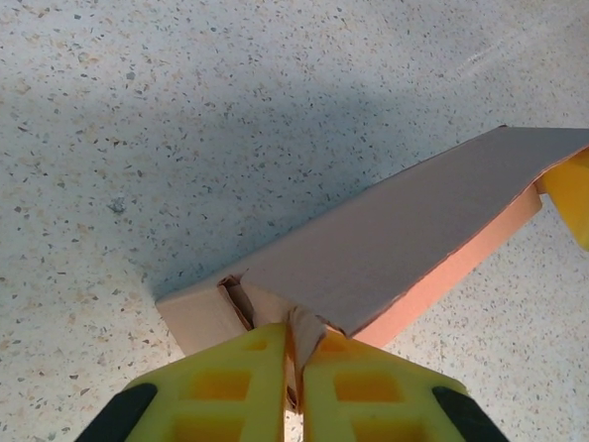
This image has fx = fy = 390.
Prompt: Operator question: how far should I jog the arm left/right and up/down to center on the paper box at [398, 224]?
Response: Right: 3.1cm and up: 1.5cm

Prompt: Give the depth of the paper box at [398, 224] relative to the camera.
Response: 11.6cm

